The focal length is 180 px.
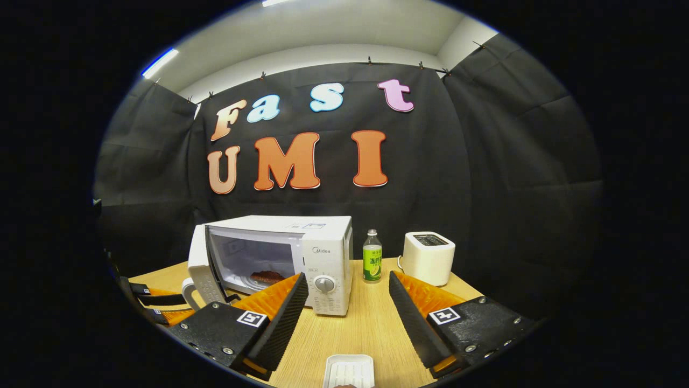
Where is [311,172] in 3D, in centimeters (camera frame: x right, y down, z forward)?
(-15.2, -13.3, 73.5)

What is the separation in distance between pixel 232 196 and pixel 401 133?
92.5 centimetres

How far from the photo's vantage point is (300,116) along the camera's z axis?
0.736 m

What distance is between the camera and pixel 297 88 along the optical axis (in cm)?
73.8

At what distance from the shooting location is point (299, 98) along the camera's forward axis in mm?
736

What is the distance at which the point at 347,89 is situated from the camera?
721mm

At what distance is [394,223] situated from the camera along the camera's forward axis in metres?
0.724

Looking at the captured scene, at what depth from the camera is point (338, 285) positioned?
0.291 metres

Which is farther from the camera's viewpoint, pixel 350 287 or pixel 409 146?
pixel 409 146

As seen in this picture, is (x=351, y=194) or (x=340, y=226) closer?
(x=340, y=226)

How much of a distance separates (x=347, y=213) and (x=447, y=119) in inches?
29.83

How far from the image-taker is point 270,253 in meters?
0.551

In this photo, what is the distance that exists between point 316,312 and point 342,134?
75.5 cm

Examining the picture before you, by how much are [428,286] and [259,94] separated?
1.176m

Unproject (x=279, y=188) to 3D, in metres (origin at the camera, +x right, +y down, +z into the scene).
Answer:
(-0.309, -0.052, 0.747)

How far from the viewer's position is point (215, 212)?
765mm

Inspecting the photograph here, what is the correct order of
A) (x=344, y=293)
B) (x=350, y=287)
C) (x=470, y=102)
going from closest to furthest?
(x=344, y=293) → (x=350, y=287) → (x=470, y=102)

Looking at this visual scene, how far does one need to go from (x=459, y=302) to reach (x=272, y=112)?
101.8 centimetres

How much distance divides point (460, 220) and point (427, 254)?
18.02 inches

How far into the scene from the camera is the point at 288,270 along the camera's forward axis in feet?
1.602

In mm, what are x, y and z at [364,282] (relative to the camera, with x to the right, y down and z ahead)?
(61, 314, 503)

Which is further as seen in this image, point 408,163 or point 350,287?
point 408,163

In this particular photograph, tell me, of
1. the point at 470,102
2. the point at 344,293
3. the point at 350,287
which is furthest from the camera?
the point at 470,102
